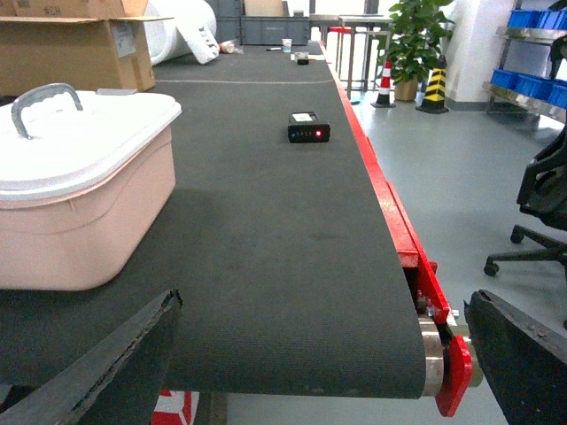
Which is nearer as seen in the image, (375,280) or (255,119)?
(375,280)

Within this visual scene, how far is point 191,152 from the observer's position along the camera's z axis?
801mm

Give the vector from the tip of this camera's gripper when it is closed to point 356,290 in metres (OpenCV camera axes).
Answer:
(0.070, 0.058, 0.312)

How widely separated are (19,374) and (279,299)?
268mm

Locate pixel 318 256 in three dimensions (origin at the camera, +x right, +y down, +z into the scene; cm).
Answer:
(3.9, 4.6, 46.9)

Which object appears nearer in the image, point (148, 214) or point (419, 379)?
point (419, 379)

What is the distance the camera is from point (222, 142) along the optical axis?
2.845 feet

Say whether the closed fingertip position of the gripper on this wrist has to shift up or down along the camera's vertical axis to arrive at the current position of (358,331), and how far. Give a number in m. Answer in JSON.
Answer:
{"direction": "down", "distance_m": 0.093}

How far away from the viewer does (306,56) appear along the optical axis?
6.813ft

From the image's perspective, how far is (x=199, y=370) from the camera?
35.3 cm

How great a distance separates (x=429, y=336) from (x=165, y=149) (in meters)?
0.435

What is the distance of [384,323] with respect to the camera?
0.377m

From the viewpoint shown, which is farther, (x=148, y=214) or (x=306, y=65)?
(x=306, y=65)

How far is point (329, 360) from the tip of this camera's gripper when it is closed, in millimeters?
281

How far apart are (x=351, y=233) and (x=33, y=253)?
38.2cm

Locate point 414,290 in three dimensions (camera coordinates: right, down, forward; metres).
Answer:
(0.168, 0.094, 0.476)

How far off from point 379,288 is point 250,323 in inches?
6.13

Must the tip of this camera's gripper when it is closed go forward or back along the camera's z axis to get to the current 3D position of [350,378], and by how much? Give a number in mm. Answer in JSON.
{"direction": "forward", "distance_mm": 252}

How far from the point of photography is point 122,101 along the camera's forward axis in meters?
0.517

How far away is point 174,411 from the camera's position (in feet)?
2.946

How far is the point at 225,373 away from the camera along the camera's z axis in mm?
353

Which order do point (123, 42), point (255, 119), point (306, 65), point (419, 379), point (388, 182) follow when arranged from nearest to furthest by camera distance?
point (419, 379) < point (388, 182) < point (255, 119) < point (123, 42) < point (306, 65)

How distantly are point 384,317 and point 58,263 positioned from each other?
34.5cm

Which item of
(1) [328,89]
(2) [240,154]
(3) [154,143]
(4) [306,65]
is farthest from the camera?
(4) [306,65]

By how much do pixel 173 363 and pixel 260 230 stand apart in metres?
0.223

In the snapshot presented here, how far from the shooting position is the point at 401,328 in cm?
37.3

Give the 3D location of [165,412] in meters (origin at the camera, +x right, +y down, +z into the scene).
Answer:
(-0.314, 0.487, 0.901)
